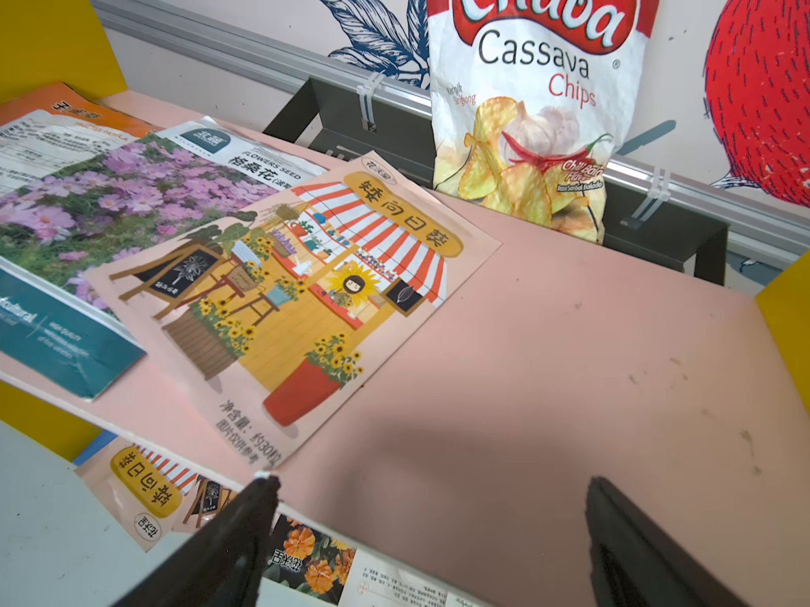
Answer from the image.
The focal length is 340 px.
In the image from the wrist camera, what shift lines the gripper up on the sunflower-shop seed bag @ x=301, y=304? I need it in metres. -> Left by 0.059 metres, up by 0.015 metres.
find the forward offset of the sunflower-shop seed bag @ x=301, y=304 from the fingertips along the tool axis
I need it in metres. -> 0.077 metres.
